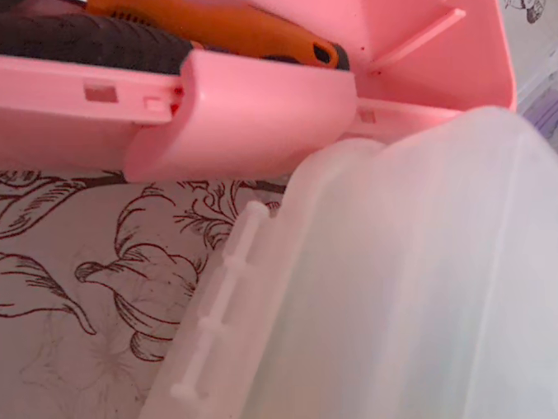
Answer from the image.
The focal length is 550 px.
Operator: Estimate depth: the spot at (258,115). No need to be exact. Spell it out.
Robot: fourteen centimetres
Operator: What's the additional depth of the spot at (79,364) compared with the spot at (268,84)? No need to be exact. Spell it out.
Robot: four centimetres
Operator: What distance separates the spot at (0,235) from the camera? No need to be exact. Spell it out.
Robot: eighteen centimetres
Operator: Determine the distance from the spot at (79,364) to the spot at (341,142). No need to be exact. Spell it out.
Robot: ten centimetres
